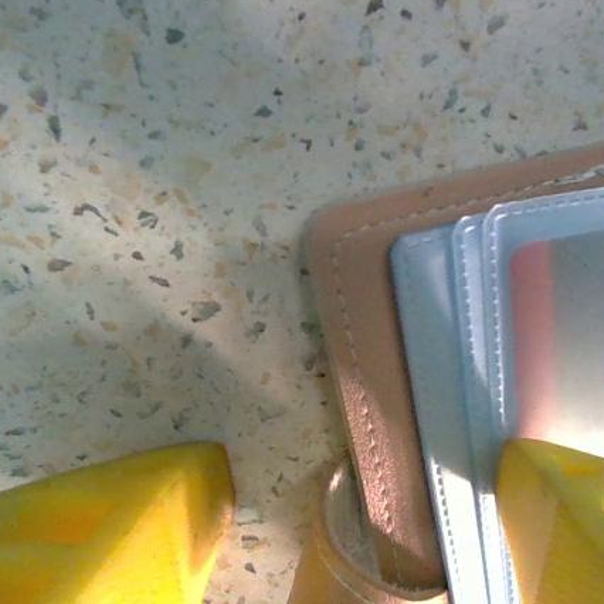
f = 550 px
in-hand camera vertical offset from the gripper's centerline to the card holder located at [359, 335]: 1 inch up
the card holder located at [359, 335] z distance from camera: 3 inches
